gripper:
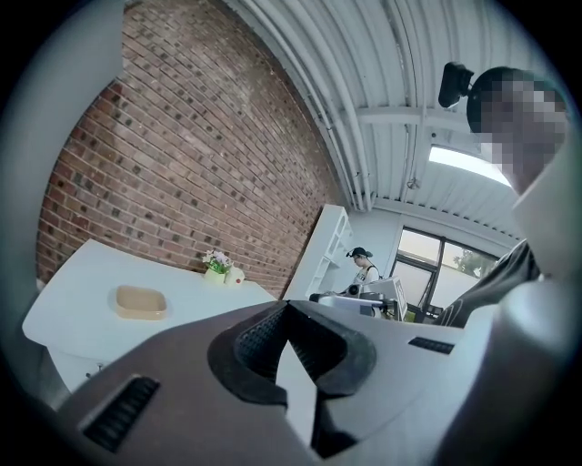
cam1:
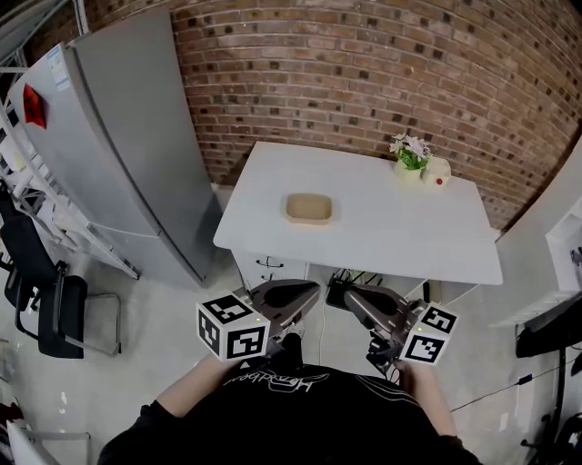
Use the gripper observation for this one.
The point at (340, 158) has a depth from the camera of 64.7in.
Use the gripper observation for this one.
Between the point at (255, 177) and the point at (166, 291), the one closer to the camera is the point at (166, 291).
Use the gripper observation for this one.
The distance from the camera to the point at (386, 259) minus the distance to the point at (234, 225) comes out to 48.9in.
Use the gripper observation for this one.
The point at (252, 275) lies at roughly 47.2in from the camera.
